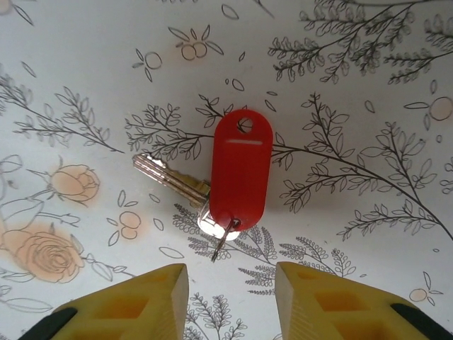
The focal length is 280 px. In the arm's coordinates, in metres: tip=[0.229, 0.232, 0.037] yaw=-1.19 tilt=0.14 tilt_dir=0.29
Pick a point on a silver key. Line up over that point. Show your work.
Silver key: at (166, 177)
Spot straight below the gripper: (230, 235)
Offset right in the image: about -0.025 m
Offset up in the image: about 0.026 m
Image right, in the arm's axes = (cos(yaw), sin(yaw)) = (cos(-1.19), sin(-1.19)) = (0.372, -0.928)
Image up, in the arm's axes = (-sin(yaw), cos(yaw)) = (0.928, 0.372)
Move = offset right * image right + offset up * image up = -0.025 * (0.372, -0.928) + 0.026 * (0.928, 0.372) = (0.015, 0.033) m
Target = tip + move = (0.229, 0.232) + (0.015, 0.033) = (0.244, 0.265) m
Length of the move = sqrt(0.015^2 + 0.033^2) = 0.036 m
Already lined up (within 0.02 m)? 0.036 >= 0.02, so no
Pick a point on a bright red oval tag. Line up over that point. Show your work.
Bright red oval tag: at (239, 170)
Spot straight below the gripper: (230, 235)
Offset right in the image: about 0.005 m
Offset up in the image: about 0.030 m
Image right, in the arm's axes = (cos(yaw), sin(yaw)) = (cos(-1.19), sin(-1.19)) = (0.372, -0.928)
Image up, in the arm's axes = (-sin(yaw), cos(yaw)) = (0.928, 0.372)
Move = offset right * image right + offset up * image up = 0.005 * (0.372, -0.928) + 0.030 * (0.928, 0.372) = (0.030, 0.007) m
Target = tip + move = (0.229, 0.232) + (0.030, 0.007) = (0.259, 0.239) m
Length of the move = sqrt(0.030^2 + 0.007^2) = 0.031 m
Already lined up (within 0.02 m)? 0.031 >= 0.02, so no
